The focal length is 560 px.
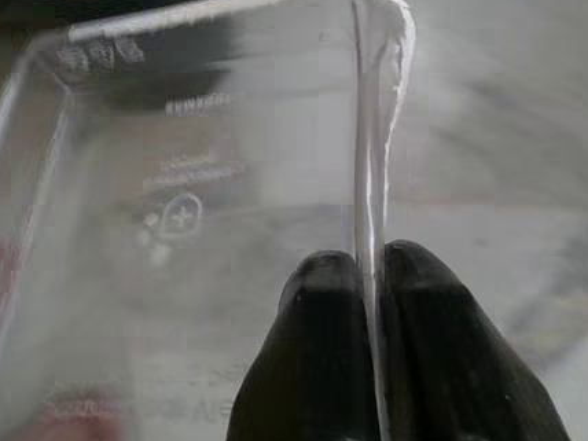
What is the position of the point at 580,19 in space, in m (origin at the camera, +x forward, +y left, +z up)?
(0.798, -0.420, 0.294)

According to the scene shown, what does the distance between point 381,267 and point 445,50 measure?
0.774m

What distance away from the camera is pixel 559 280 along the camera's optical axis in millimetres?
682

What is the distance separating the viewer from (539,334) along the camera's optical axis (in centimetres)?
65.4

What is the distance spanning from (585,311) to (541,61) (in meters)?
0.362

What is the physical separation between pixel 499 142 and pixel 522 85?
3.71 inches

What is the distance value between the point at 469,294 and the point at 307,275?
0.022 meters

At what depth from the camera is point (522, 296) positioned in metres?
0.674

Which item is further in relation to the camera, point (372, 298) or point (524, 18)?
point (524, 18)

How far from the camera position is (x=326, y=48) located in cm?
13.4

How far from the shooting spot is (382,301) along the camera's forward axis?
0.084 metres

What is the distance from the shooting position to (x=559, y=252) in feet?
2.300

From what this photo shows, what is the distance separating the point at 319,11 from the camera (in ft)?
0.429

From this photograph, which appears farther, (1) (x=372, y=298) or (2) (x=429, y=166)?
(2) (x=429, y=166)

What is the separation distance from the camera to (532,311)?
666mm

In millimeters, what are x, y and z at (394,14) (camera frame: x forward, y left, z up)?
(120, -22, 44)
